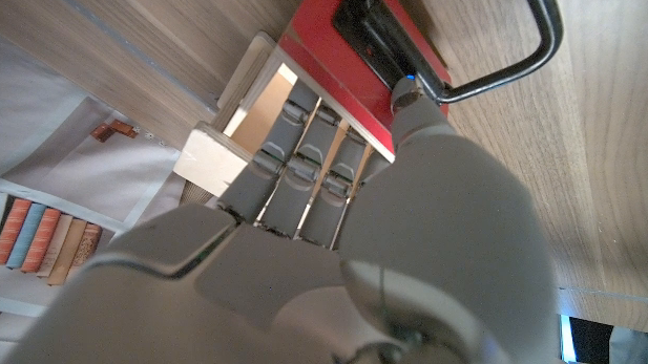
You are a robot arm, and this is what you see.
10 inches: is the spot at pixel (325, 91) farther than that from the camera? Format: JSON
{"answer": false}
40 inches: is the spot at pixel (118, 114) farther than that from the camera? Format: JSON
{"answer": false}
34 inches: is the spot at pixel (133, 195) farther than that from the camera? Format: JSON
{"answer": false}
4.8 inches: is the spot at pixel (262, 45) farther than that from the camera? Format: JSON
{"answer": true}
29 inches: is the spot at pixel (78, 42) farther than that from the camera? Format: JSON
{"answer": false}
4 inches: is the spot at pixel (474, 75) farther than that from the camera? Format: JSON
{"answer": true}
